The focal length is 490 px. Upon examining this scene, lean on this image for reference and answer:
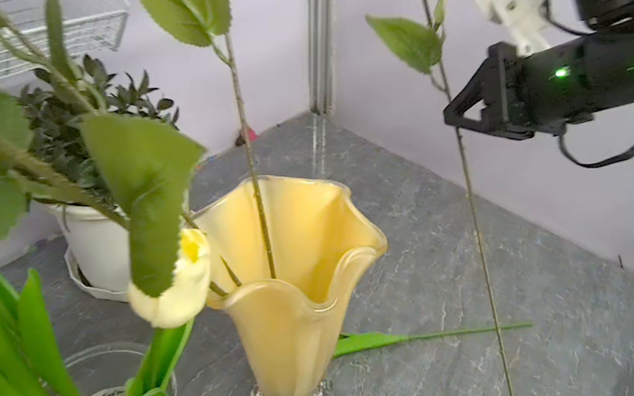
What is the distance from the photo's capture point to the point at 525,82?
36.3 cm

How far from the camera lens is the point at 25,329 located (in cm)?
29.6

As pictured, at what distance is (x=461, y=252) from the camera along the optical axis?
67.6cm

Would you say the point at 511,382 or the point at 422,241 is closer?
the point at 511,382

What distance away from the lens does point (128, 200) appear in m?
0.20

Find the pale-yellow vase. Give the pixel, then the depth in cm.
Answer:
(290, 319), 34.5 cm

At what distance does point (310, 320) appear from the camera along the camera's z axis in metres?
0.34

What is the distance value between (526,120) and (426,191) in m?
0.41

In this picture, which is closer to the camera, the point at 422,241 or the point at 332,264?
the point at 332,264

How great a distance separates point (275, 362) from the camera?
1.277ft

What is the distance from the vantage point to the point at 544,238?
697 mm

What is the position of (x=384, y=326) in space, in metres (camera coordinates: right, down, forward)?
(0.085, 0.146, 0.582)

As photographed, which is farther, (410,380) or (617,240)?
(617,240)

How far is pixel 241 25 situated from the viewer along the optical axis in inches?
32.78

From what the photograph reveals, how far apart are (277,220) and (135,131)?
255 millimetres

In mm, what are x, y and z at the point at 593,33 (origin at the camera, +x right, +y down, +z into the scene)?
(191, -106, 316)

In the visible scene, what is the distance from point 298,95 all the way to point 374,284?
1.585 feet

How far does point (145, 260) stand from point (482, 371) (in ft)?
1.48
